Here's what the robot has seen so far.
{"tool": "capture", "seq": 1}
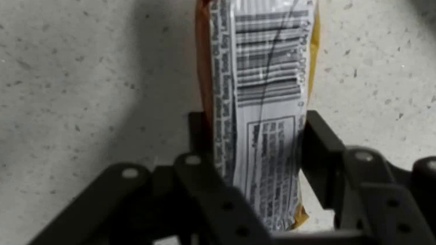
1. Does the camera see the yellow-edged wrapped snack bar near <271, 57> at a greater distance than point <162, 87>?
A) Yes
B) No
B
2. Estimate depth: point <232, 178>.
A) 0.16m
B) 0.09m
A
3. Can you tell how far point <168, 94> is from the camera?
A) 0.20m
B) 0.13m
A
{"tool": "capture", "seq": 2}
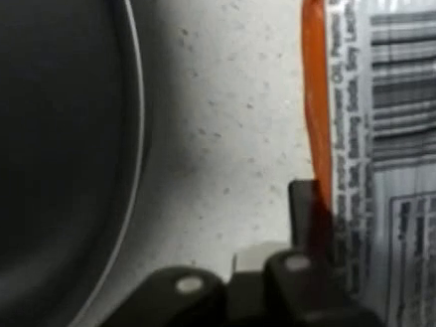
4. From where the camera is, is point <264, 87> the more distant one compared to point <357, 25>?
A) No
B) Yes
B
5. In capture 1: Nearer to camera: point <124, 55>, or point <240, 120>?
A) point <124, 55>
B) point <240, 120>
B
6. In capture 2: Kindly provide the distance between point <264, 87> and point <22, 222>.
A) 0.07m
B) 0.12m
B
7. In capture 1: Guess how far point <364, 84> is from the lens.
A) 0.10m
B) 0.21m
B
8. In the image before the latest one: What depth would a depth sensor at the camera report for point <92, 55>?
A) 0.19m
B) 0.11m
A
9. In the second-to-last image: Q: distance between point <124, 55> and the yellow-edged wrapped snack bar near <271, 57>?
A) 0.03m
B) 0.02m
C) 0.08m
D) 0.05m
C
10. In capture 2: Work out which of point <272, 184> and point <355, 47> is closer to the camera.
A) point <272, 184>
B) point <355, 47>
B
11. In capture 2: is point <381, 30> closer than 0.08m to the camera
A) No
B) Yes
A
